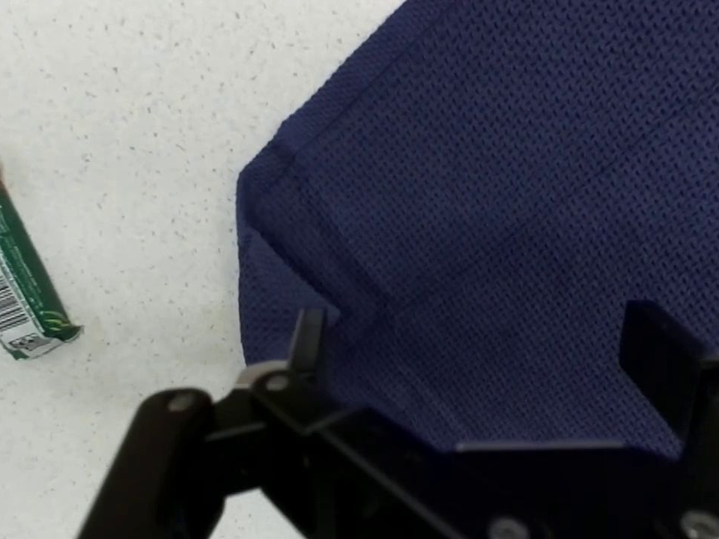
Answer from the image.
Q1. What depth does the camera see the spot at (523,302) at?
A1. 29 centimetres

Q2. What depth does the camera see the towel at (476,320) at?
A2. 30 centimetres

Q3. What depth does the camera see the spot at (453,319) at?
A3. 30 centimetres

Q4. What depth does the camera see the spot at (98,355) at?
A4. 36 centimetres

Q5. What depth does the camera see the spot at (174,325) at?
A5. 34 centimetres

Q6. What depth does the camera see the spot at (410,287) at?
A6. 30 centimetres

